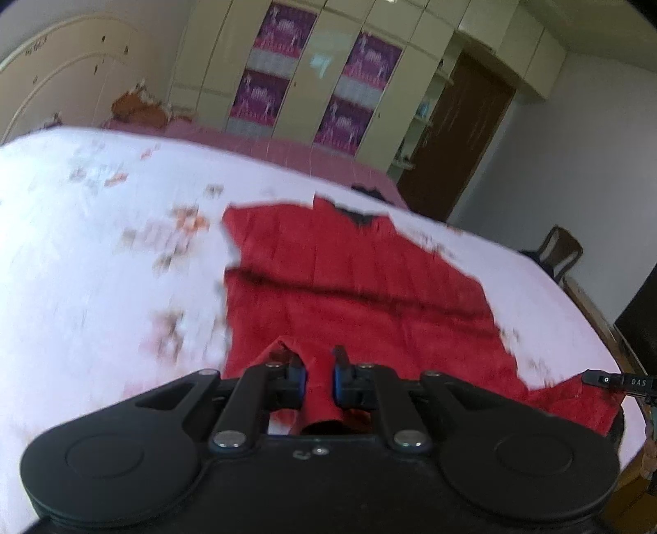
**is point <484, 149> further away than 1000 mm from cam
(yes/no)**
Yes.

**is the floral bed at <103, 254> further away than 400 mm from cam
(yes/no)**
No.

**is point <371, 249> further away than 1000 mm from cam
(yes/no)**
No.

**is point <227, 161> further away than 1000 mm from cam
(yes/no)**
No.

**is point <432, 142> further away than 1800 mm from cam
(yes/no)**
Yes.

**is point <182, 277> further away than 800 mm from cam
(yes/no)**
No.

